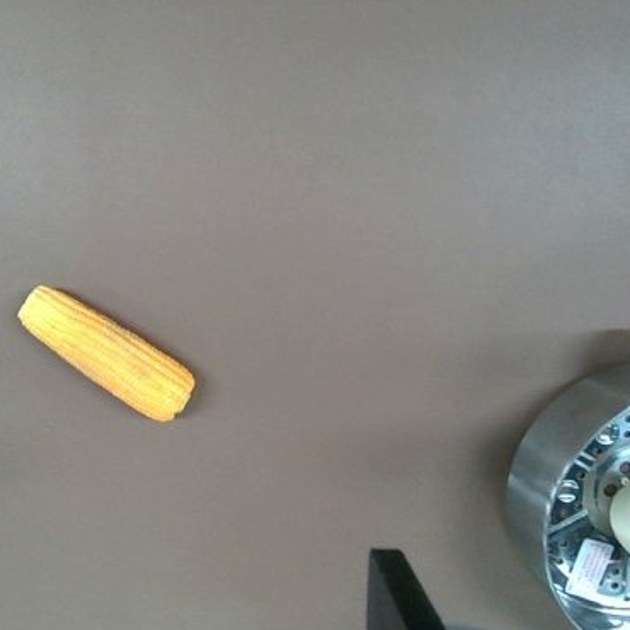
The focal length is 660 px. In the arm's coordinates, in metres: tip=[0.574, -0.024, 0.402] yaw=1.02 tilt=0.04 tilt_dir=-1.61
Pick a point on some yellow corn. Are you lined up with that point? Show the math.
Yellow corn: at (85, 337)
Spot straight below the gripper: (223, 330)
Offset right in the image ≈ -0.109 m
Offset up in the image ≈ 0.000 m
Image right, in the arm's axes = (cos(yaw), sin(yaw)) = (cos(1.02), sin(1.02)) = (0.523, 0.852)
Image up, in the arm's axes = (-sin(yaw), cos(yaw)) = (-0.852, 0.523)
Move = offset right * image right + offset up * image up = -0.109 * (0.523, 0.852) + 0.000 * (-0.852, 0.523) = (-0.057, -0.093) m
Target = tip + move = (0.574, -0.024) + (-0.057, -0.093) = (0.517, -0.117) m
Distance to move = sqrt((-0.057)^2 + (-0.093)^2) = 0.109 m
Lined up (within 0.02 m)? 0.109 >= 0.02, so no
